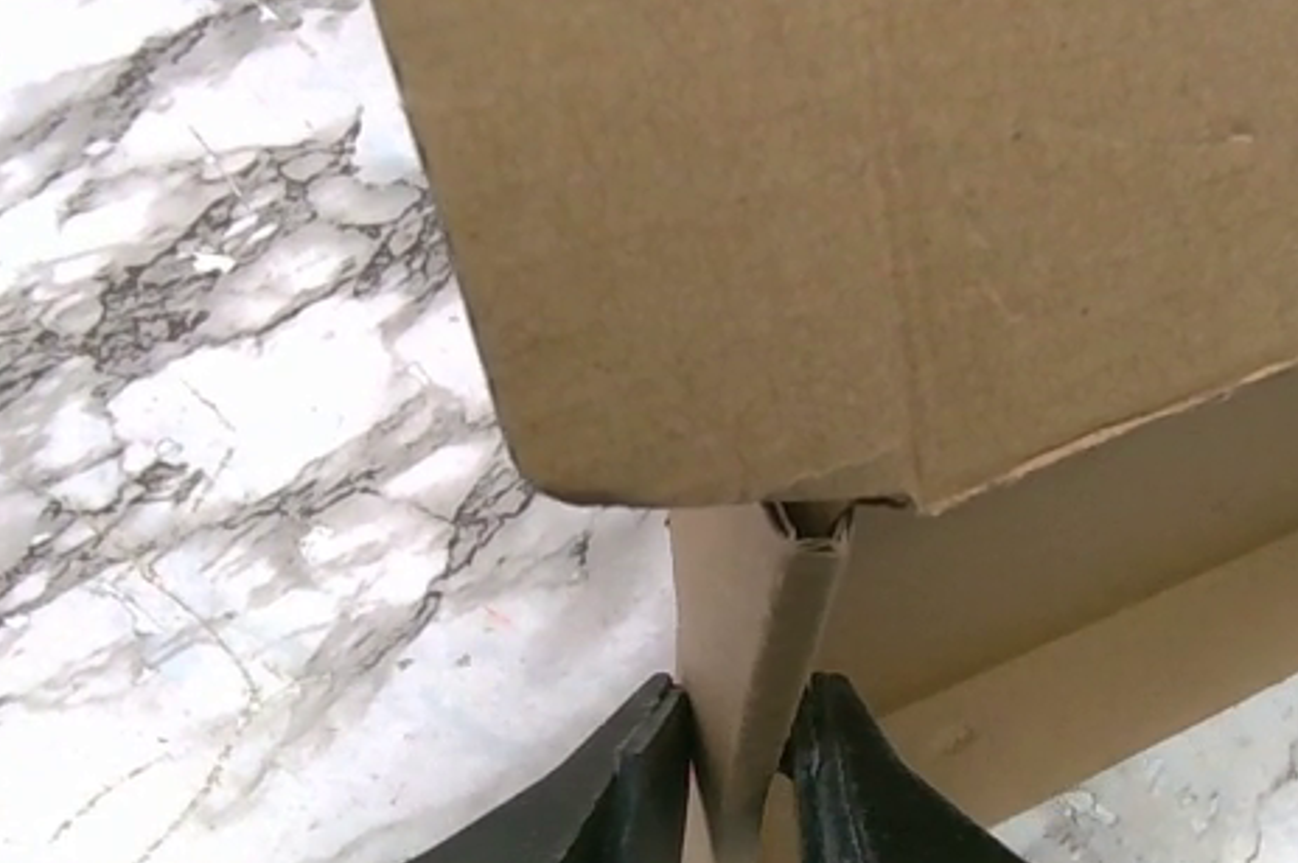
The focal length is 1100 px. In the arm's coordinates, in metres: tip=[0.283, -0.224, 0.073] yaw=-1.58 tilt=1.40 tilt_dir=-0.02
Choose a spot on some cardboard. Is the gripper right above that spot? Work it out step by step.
Cardboard: pixel (856, 189)
Spot straight below the gripper: (742, 697)
Error right in the picture: about 0.001 m
Error up in the picture: about -0.005 m (measured in the arm's xy plane; from this camera angle, the point appears above the landing spot)
Picture right, in the arm's axes = (cos(yaw), sin(yaw)) = (cos(-1.58), sin(-1.58)) = (-0.009, -1.000)
Picture up, in the arm's axes = (-sin(yaw), cos(yaw)) = (1.000, -0.009)
Move = error right * picture right + error up * picture up = 0.001 * (-0.009, -1.000) + (-0.005) * (1.000, -0.009) = (-0.005, -0.001) m
Goal = tip + move = (0.283, -0.224) + (-0.005, -0.001) = (0.278, -0.225) m
Distance to move = sqrt((-0.005)^2 + (-0.001)^2) = 0.005 m
Lined up (within 0.02 m)? 0.005 < 0.02, so yes
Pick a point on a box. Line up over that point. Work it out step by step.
Box: pixel (1075, 273)
Spot straight below the gripper: (742, 697)
Error right in the picture: about 0.017 m
Error up in the picture: about -0.004 m
Picture right, in the arm's axes = (cos(yaw), sin(yaw)) = (cos(-1.58), sin(-1.58)) = (-0.009, -1.000)
Picture up, in the arm's axes = (-sin(yaw), cos(yaw)) = (1.000, -0.009)
Move = error right * picture right + error up * picture up = 0.017 * (-0.009, -1.000) + (-0.004) * (1.000, -0.009) = (-0.004, -0.017) m
Goal = tip + move = (0.283, -0.224) + (-0.004, -0.017) = (0.279, -0.241) m
Distance to move = sqrt((-0.004)^2 + (-0.017)^2) = 0.017 m
Lined up before the move (within 0.02 m)? 0.017 < 0.02, so yes
